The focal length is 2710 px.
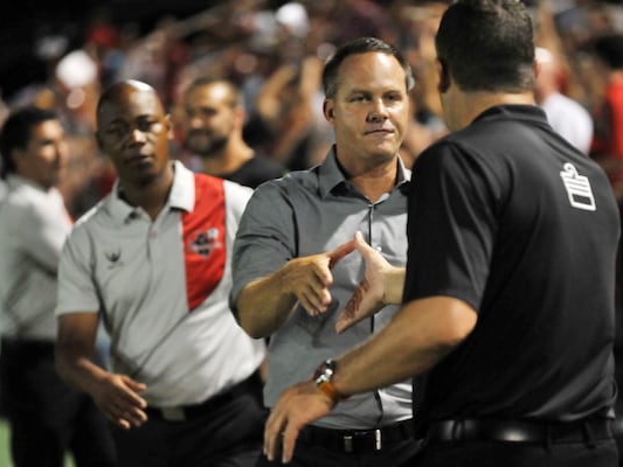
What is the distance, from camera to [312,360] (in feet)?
29.9

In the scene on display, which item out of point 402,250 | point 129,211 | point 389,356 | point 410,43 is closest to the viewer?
point 389,356

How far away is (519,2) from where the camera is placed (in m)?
7.37

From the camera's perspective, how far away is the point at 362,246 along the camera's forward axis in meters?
7.97

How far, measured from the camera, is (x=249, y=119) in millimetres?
22377

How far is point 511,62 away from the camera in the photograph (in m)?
7.19

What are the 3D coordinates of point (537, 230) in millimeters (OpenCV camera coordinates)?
(578, -7, 6951)

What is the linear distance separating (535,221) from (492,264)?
156 millimetres

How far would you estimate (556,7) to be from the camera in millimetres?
27054

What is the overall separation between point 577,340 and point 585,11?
60.7 feet

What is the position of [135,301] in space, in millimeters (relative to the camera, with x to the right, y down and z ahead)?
(-738, 286, 11347)

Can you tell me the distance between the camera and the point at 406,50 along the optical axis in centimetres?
2404

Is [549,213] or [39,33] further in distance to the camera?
[39,33]

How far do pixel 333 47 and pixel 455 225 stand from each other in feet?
67.7

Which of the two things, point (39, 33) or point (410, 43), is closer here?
point (410, 43)

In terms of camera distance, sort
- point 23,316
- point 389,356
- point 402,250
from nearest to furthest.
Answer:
point 389,356 → point 402,250 → point 23,316

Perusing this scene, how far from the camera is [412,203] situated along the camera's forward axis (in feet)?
22.7

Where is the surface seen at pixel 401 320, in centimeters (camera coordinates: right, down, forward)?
(22, 21, 664)

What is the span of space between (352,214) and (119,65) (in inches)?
1048

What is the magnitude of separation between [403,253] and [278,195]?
1.61 ft

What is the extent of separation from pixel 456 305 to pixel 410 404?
2.65 m

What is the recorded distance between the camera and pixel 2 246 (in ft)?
47.6

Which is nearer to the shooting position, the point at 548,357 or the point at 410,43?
the point at 548,357
